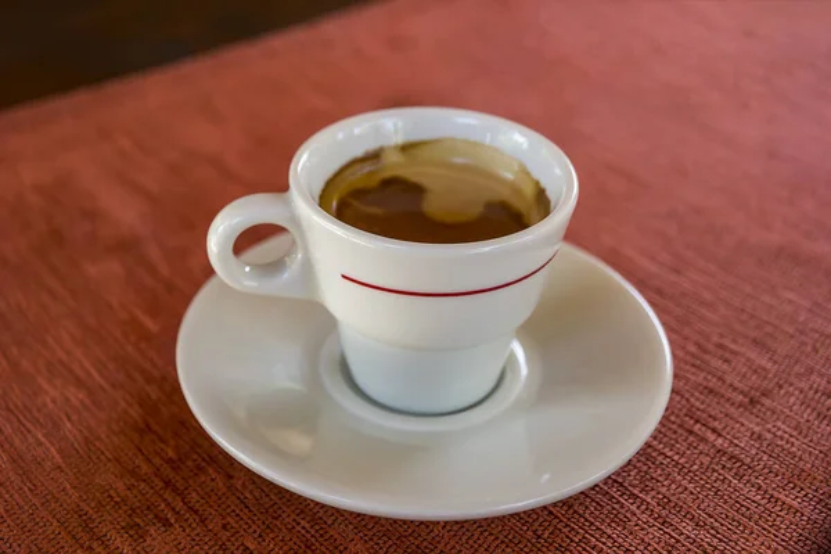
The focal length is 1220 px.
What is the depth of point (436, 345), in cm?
29.2
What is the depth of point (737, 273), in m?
0.364
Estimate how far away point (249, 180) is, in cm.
40.6
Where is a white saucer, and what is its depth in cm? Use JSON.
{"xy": [446, 457], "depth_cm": 28.7}
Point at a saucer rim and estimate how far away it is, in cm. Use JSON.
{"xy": [434, 513], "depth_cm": 26.4}
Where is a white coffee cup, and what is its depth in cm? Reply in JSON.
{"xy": [402, 283], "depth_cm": 27.7}
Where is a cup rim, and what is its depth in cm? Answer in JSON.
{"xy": [435, 248], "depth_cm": 27.1}
